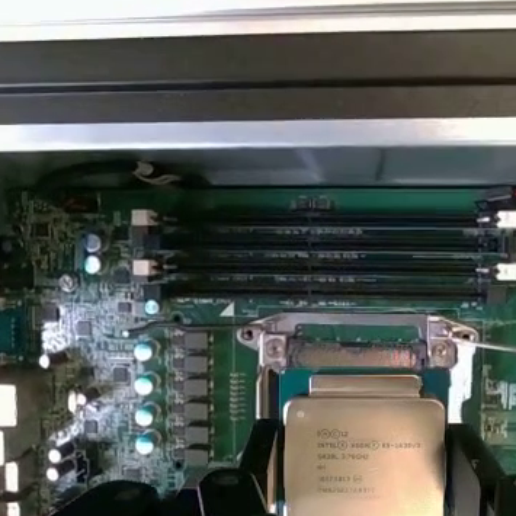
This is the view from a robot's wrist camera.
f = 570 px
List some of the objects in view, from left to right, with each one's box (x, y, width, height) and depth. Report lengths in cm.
- black cable: [32, 158, 105, 34]; 20.9 cm
- black RAM slot: [172, 266, 316, 22]; 24.6 cm
- black RAM slot: [179, 218, 318, 15]; 24.7 cm
- metal CPU socket bracket: [237, 313, 243, 110]; 23.7 cm

